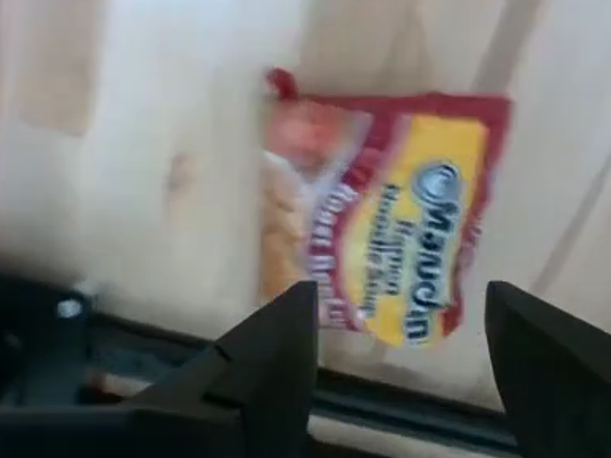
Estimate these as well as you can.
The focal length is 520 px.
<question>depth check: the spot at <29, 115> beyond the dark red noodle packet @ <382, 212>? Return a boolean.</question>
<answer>True</answer>
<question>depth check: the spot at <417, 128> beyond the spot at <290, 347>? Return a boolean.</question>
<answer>True</answer>
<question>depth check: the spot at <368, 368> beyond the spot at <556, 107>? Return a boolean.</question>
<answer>True</answer>
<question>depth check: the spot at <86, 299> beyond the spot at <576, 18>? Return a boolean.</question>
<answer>True</answer>
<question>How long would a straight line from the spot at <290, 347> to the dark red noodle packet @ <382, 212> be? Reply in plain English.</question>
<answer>Roughly 6.2in in a straight line.</answer>
